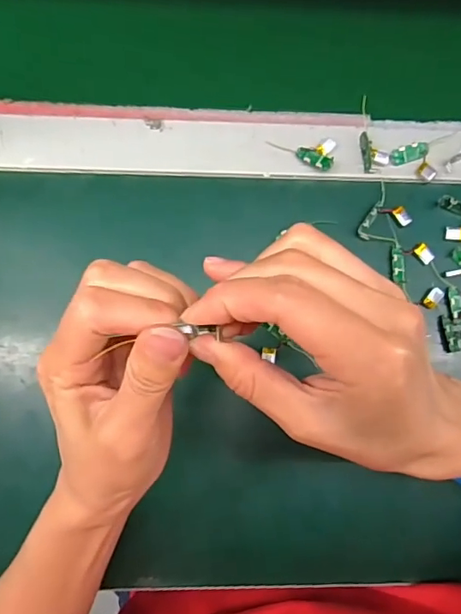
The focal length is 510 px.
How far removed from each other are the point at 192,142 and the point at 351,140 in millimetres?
118

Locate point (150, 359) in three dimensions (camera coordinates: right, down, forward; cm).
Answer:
(-3.0, 2.1, 20.1)

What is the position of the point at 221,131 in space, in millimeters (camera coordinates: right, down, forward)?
(-5, -128, 402)

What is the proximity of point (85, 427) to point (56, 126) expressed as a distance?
26.3cm

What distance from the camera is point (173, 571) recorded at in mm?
357

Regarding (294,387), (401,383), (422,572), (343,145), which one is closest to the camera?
(401,383)

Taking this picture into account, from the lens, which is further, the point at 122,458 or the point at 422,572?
the point at 422,572

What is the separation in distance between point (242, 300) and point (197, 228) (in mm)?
219

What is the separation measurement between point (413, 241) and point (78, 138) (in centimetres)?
25.4

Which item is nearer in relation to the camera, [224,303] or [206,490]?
[224,303]

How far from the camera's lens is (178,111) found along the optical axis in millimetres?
403

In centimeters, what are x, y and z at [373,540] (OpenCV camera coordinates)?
(10.3, 16.9, 34.7)

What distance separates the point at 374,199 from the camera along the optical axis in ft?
1.246

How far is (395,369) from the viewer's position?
0.173 meters

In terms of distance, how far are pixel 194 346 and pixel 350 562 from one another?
0.810ft

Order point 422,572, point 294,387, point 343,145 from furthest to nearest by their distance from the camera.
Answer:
1. point 343,145
2. point 422,572
3. point 294,387

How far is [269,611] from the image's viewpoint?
0.341 metres

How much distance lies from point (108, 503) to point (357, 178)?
282 mm

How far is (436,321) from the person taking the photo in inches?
14.58

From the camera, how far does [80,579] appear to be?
0.938ft

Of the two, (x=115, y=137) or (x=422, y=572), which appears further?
(x=115, y=137)

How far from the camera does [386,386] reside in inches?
6.95

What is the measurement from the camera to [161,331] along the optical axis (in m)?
0.195
